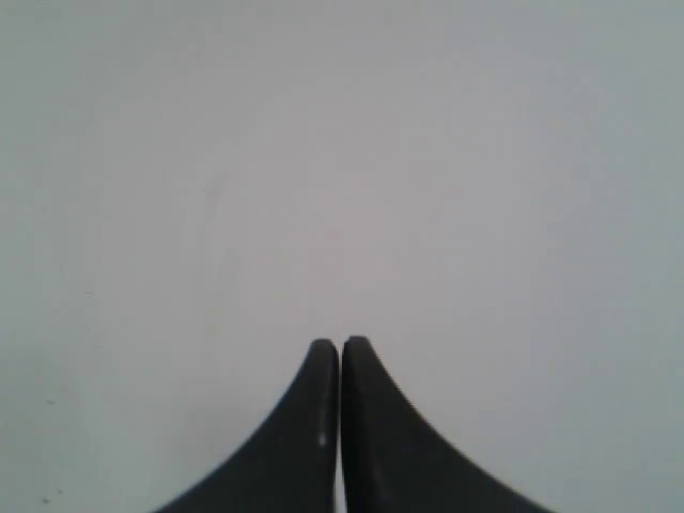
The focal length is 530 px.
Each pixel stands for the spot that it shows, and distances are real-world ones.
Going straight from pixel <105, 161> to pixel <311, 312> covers 16.5 cm.
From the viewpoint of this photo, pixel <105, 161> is 34.0 cm away.
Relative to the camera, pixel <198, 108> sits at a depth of 34.8 cm.
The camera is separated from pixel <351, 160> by 33.6 cm.
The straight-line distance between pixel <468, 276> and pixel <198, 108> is 20.4 cm.
